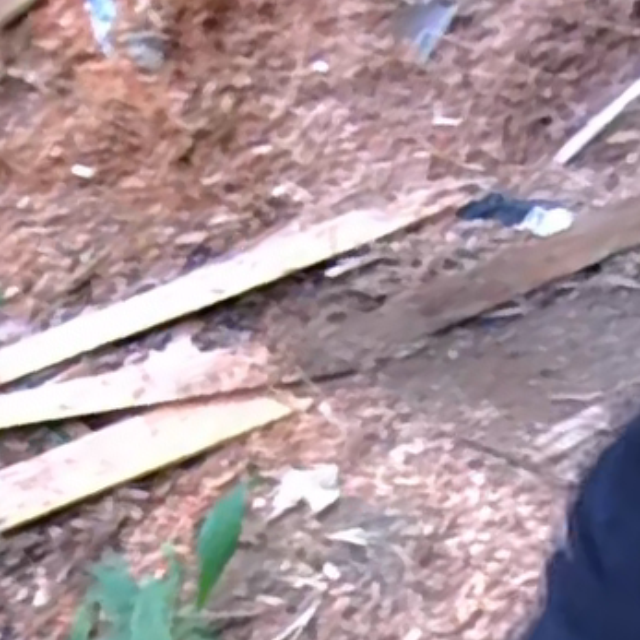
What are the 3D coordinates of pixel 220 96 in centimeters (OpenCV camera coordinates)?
(-8.4, -18.9, 95.8)

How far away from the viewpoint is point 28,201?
97.5cm

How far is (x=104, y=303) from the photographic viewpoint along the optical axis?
0.89 m

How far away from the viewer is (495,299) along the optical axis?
0.83 meters

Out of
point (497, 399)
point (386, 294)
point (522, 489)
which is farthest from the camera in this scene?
point (386, 294)

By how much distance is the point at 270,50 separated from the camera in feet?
3.20

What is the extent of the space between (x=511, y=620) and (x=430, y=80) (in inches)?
17.36

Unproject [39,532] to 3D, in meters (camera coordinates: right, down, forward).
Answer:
(-0.195, 0.147, 0.793)

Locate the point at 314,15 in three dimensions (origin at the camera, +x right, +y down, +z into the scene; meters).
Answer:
(-0.005, -0.256, 0.957)

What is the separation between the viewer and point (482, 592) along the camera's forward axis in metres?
0.66

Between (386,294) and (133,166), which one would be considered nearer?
(386,294)

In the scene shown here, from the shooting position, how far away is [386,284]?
2.831 feet

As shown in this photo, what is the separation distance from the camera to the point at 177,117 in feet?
3.10

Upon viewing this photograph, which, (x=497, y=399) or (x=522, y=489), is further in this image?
(x=497, y=399)

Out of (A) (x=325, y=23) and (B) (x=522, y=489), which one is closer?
(B) (x=522, y=489)

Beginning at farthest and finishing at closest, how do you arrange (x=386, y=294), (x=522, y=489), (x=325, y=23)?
(x=325, y=23)
(x=386, y=294)
(x=522, y=489)

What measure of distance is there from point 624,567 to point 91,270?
2.169 feet

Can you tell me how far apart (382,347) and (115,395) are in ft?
0.65

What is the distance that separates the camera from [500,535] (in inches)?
26.92

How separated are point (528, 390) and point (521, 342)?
49 mm

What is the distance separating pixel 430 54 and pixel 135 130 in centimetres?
25.3

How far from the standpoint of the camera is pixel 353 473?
0.76 m

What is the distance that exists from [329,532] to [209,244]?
30.8 cm
